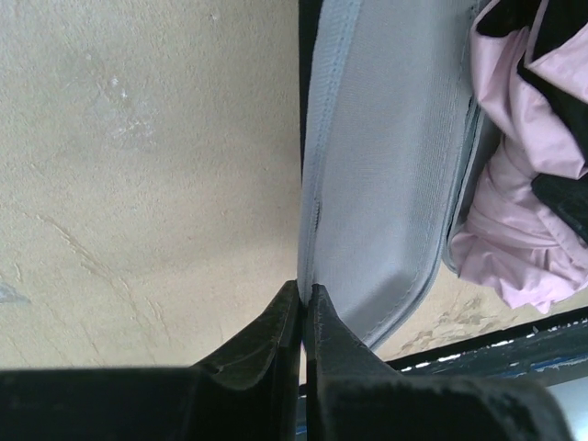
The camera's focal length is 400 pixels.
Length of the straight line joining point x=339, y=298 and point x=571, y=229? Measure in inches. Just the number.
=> 4
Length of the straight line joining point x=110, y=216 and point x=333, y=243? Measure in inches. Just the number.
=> 4
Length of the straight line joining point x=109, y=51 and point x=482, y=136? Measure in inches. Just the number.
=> 6
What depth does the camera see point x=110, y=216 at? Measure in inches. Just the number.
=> 7
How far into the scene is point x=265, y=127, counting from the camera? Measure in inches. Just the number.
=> 6
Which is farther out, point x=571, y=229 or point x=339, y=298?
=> point x=339, y=298
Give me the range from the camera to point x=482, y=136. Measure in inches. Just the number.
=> 6
